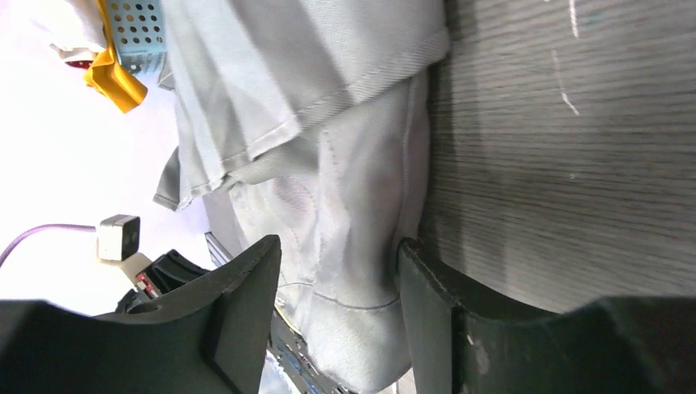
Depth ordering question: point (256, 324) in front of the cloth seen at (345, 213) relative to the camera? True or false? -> True.
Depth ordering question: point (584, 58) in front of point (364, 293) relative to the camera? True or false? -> True.
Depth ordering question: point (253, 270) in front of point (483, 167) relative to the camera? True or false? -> True.
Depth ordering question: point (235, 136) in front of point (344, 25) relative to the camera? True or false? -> False.
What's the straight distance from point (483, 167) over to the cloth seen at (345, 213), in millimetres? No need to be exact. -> 56 millimetres.
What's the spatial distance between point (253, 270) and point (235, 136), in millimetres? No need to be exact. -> 95 millimetres.
